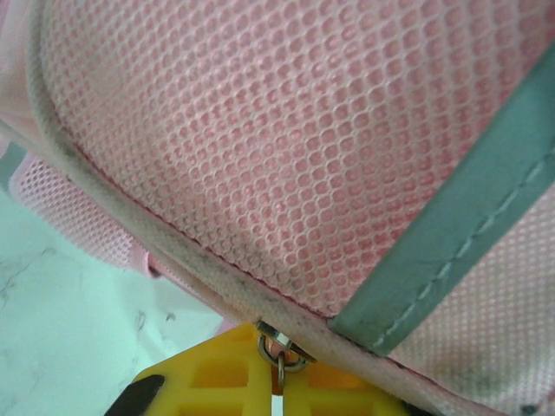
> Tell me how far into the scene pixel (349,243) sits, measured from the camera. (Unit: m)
0.061
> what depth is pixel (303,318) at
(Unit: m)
0.062
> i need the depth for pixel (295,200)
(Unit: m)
0.062
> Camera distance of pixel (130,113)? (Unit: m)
0.067
